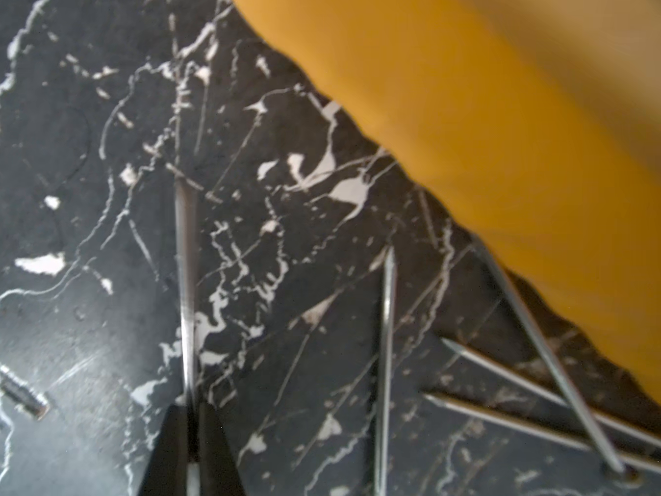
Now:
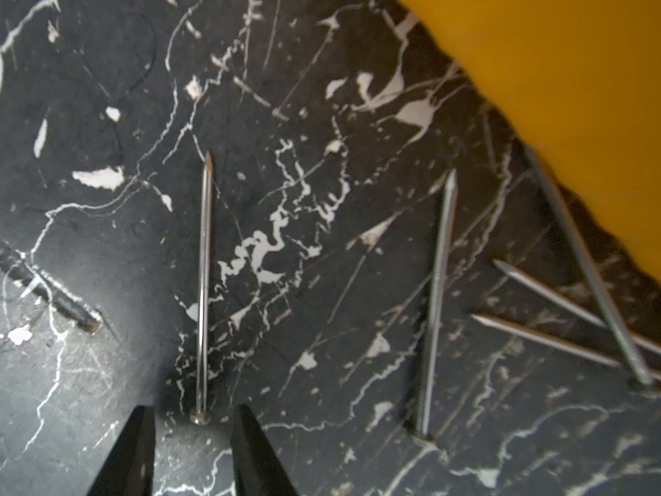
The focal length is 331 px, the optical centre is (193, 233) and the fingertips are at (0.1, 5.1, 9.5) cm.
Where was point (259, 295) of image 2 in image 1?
[203, 376]
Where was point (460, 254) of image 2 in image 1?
[407, 331]
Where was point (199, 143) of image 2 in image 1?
[136, 227]
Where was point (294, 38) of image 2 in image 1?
[223, 124]
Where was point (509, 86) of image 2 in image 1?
[429, 175]
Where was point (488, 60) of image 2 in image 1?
[405, 151]
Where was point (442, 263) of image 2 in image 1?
[388, 341]
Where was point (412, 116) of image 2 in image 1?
[346, 194]
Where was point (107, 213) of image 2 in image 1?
[49, 297]
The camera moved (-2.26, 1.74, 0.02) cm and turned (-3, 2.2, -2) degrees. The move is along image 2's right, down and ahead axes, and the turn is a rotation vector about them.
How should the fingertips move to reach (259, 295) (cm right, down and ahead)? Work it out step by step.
In image 1: (203, 376)
Lens distortion: small
Corrected for the turn = (203, 376) rotated by (3, -2.2, 2) degrees = (186, 356)
Shift in x = 186 - 259 = -73 px
Pixels from centre = 186 - 193 = -7 px
Depth = (focal length * move right - pixels from centre * move ahead) / shift = (331 * (-2.26) - (-7) * 0.02) / (-73) = (-748.06 - (-0.14)) / (-73) = -747.92 / (-73) = 10.2 cm
Right of the camera = (x - centre x) * depth / focal length = (259 - 193) * 10.2 / 331 = 2.0 cm
Down from the camera = (y - centre y) * depth / focal length = (295 - 233) * 10.2 / 331 = 1.9 cm
Offset = (right, down, depth) - fingertips = (2.0, 1.9, 10.2) - (0.1, 5.1, 9.5) = (1.9, -3.2, 0.7) cm
Would closing now pinch that exact spot? no
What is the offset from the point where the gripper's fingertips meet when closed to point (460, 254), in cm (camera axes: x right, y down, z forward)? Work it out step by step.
In image 1: (407, 331)
Lens distortion: small
Corrected for the turn = (407, 331) rotated by (3, -2.2, 2) degrees = (383, 317)
Shift in x = 383 - 460 = -77 px
Pixels from centre = 383 - 193 = 190 px
Depth = (focal length * move right - pixels from centre * move ahead) / shift = (331 * (-2.26) - 190 * 0.02) / (-77) = (-748.06 - 3.8) / (-77) = -751.86 / (-77) = 9.8 cm
Right of the camera = (x - centre x) * depth / focal length = (460 - 193) * 9.8 / 331 = 7.9 cm
Down from the camera = (y - centre y) * depth / focal length = (254 - 233) * 9.8 / 331 = 0.6 cm
Offset = (right, down, depth) - fingertips = (7.9, 0.6, 9.8) - (0.1, 5.1, 9.5) = (7.8, -4.5, 0.3) cm
Would closing now pinch that exact spot? no
